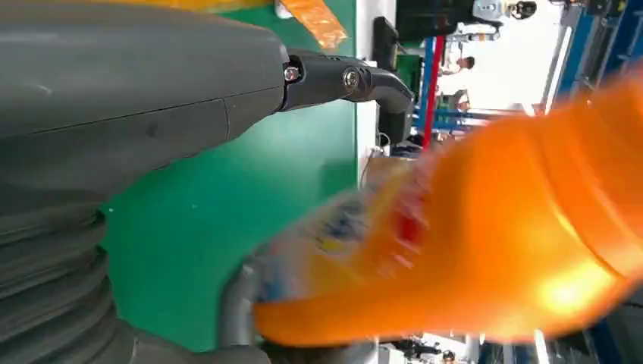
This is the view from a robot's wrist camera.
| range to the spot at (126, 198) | 12.3 inches |
